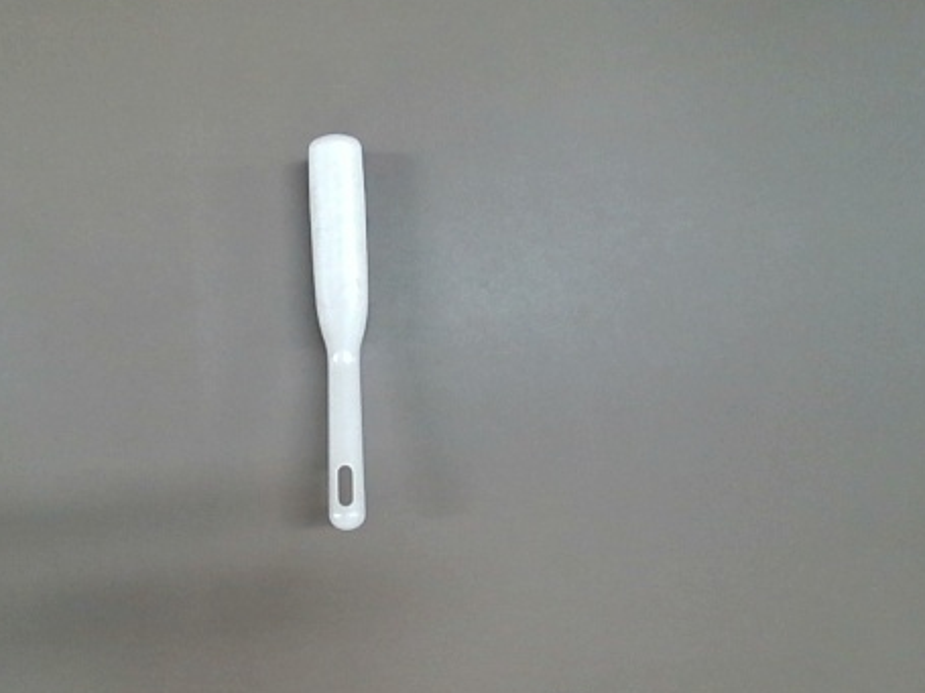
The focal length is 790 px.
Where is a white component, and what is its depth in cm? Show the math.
Pixel: (336, 181)
Opposite edges: (333, 134), (354, 526)
Size in pixels = √((354 - 333)² + (526 - 134)²) = 393 px
Physical size ≈ 27.1 cm
Distance from the camera = focal length × physical size / size in pixels = 790 × 27.1 / 393 = 54.5 cm
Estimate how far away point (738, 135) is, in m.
0.59
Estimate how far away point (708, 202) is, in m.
0.60
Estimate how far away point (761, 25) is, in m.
0.59
